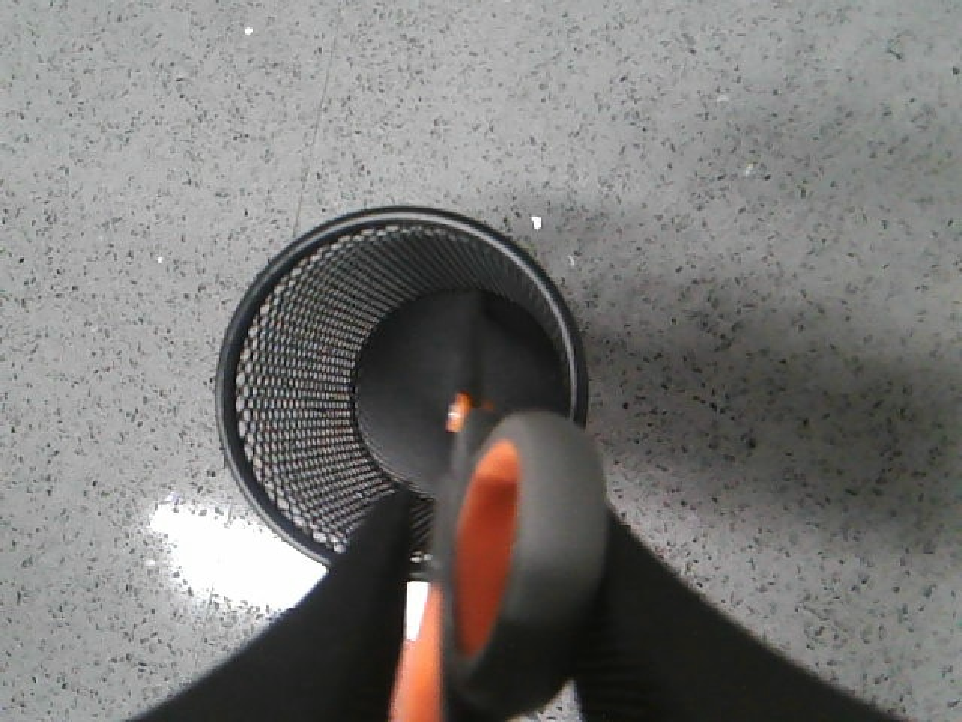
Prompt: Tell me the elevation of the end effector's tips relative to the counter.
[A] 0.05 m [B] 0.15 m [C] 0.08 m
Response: B

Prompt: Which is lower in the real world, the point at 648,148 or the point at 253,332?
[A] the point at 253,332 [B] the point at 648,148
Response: B

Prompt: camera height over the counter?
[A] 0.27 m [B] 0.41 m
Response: A

